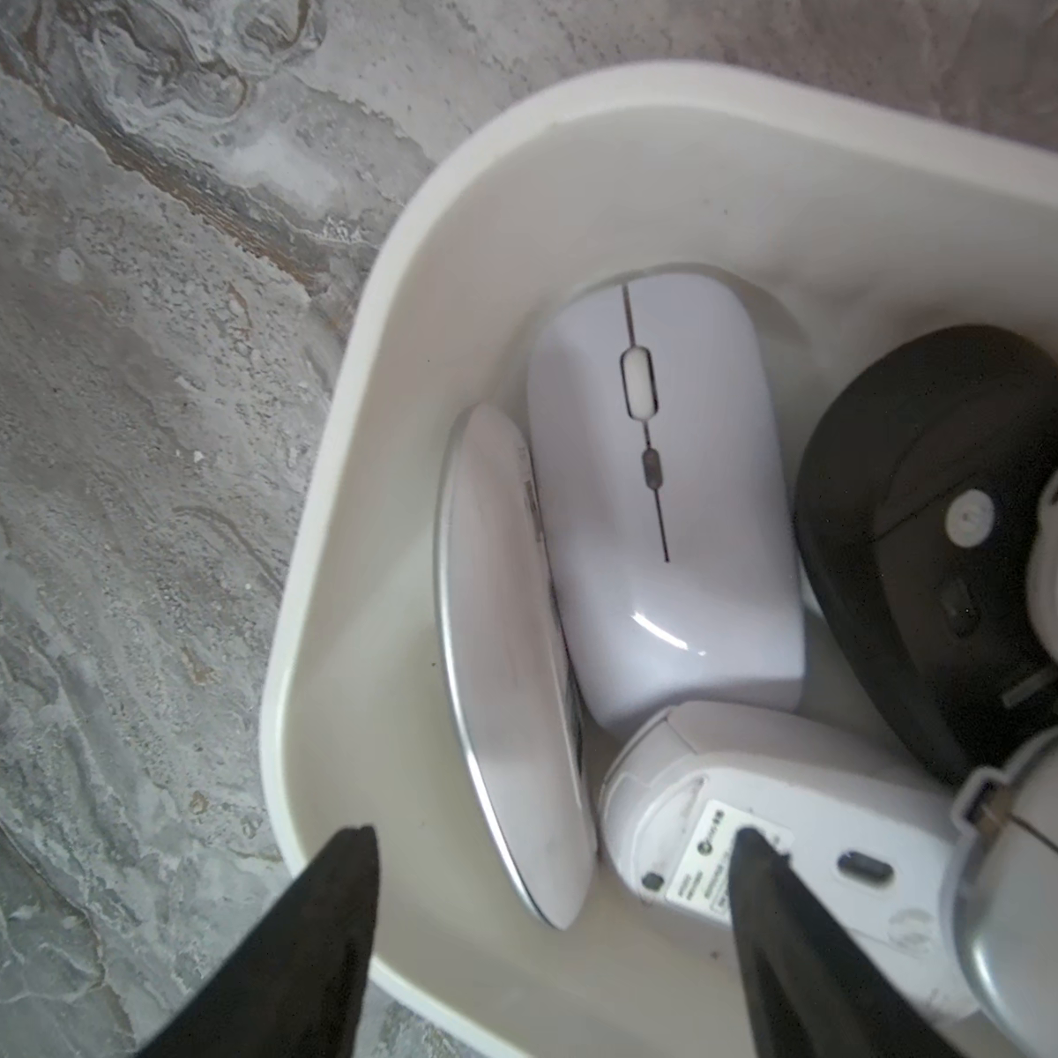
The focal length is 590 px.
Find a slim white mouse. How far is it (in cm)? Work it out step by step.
Location: (500, 642)
Edge pixels: (460, 422), (557, 927)
Apparent size = √((557 − 460)² + (927 − 422)²) = 514 px
Physical size ≈ 10.1 cm
Distance from the camera = focal length × physical size / apparent size = 590 × 10.1 / 514 = 11.6 cm
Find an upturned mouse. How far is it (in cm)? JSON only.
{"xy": [840, 806], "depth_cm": 12.5}
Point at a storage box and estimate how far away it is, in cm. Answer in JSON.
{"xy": [654, 101], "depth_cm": 8.8}
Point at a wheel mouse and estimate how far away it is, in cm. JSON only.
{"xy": [654, 515], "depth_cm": 13.6}
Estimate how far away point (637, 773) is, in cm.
13.5
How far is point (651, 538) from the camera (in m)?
0.14
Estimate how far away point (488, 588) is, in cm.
11.7
